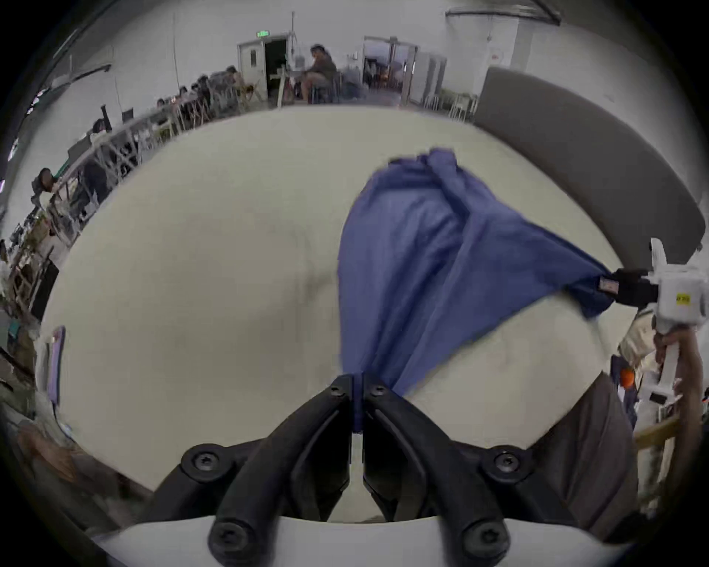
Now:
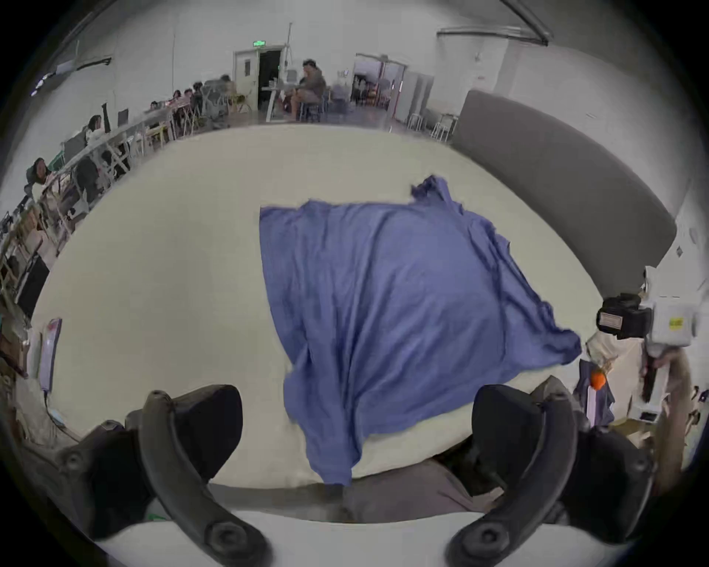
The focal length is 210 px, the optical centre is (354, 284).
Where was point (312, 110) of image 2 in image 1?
[324, 94]
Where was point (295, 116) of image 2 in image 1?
[307, 101]
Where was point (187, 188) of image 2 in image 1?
[190, 178]
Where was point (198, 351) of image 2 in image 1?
[193, 367]
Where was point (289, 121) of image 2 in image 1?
[301, 105]
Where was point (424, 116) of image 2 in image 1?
[440, 96]
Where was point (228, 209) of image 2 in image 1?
[231, 196]
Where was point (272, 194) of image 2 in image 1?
[281, 176]
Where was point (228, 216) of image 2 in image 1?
[230, 203]
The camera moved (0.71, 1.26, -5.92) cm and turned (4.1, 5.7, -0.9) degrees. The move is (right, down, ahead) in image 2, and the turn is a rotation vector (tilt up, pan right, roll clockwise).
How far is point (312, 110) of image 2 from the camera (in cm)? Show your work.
In image 1: (324, 94)
Lens distortion: too large to triangulate
Depth ≈ 345.9 cm
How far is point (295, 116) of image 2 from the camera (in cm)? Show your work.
In image 1: (307, 101)
Lens distortion: too large to triangulate
Depth ≈ 305.0 cm
